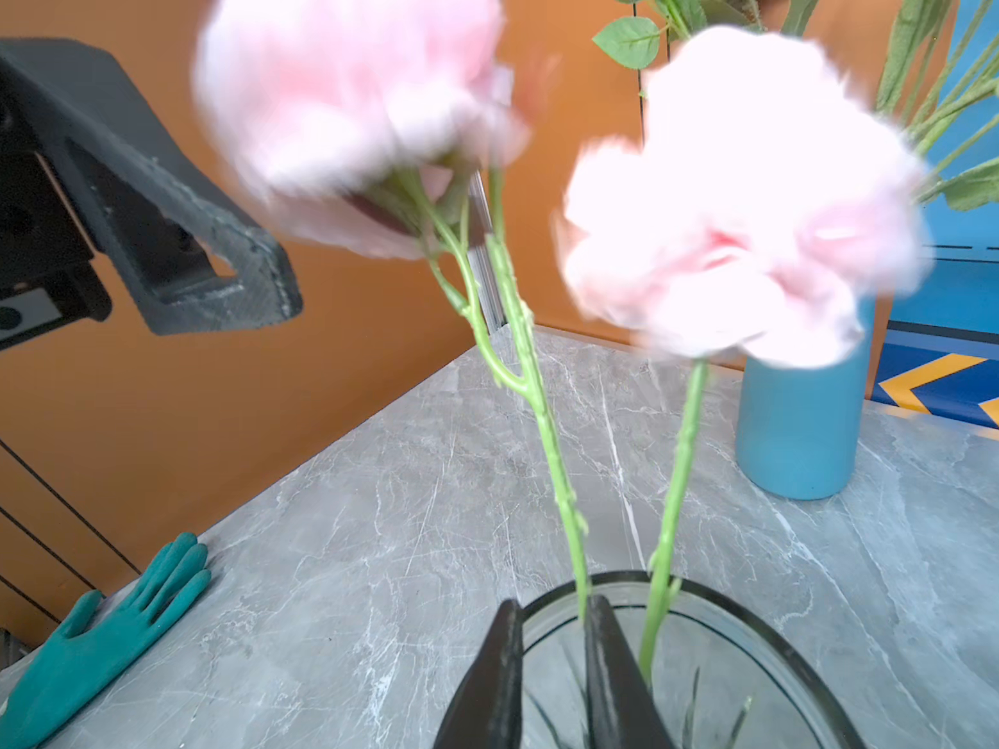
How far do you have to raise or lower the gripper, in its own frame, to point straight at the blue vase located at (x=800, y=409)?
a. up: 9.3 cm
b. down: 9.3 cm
b
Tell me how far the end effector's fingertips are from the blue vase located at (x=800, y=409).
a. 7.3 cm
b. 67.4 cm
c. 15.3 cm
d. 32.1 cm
d
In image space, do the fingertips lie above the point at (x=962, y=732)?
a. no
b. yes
b
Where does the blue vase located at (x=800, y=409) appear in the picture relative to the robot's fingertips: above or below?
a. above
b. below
a
